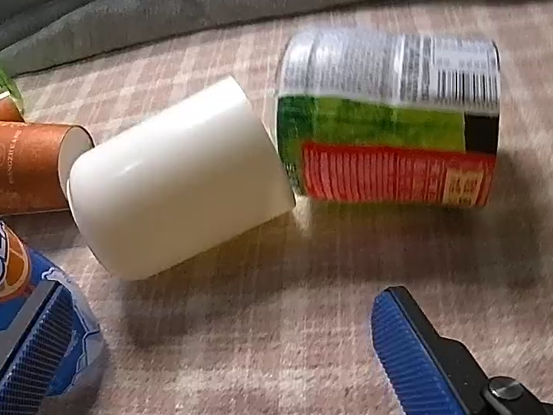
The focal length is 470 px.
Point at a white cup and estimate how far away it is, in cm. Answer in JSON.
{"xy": [196, 175], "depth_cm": 20.0}
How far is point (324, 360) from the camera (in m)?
0.182
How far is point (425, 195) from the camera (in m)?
0.184
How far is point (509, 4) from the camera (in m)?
0.295
